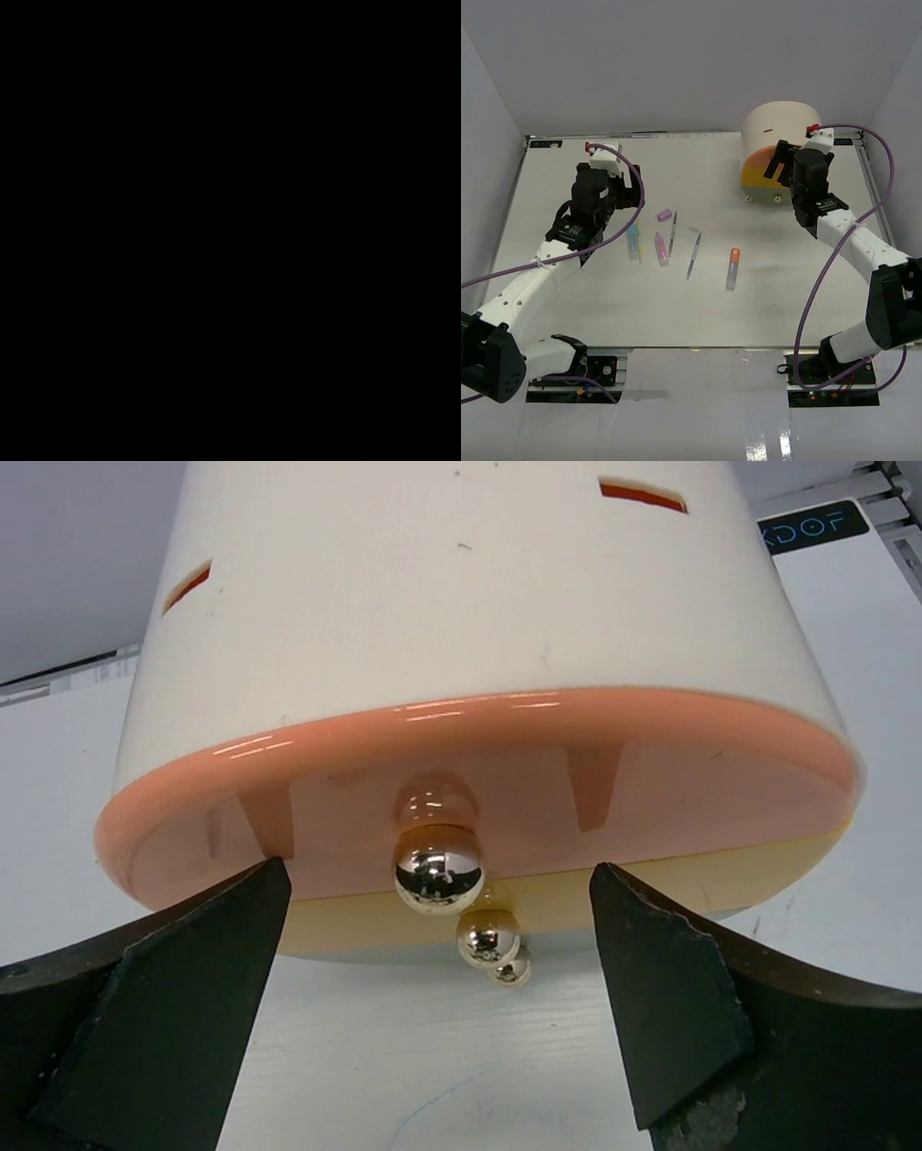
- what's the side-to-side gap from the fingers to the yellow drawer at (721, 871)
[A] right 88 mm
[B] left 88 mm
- A
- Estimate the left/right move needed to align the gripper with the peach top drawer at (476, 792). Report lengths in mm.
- right 9 mm
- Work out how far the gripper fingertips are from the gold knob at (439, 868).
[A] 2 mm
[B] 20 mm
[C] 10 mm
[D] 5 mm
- B
